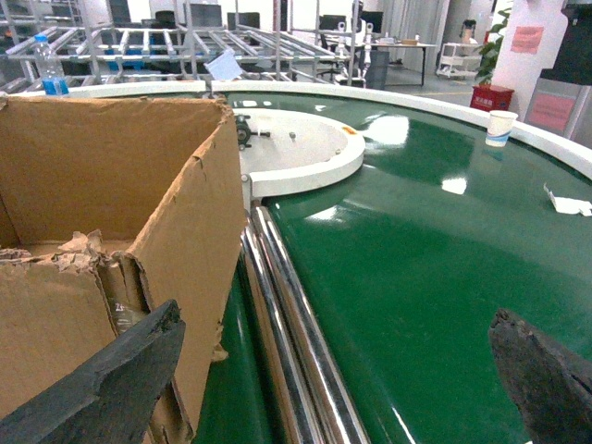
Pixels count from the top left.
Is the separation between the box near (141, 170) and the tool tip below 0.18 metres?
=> Nope.
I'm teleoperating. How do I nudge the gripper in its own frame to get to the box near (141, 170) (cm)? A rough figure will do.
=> Left: 22 centimetres, down: 10 centimetres, forward: 36 centimetres.
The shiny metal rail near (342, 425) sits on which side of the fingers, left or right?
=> Right.
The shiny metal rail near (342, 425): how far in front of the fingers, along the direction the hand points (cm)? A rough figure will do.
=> 11 centimetres.
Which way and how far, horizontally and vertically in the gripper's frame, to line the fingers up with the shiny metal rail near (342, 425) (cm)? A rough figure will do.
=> Right: 2 centimetres, down: 22 centimetres.
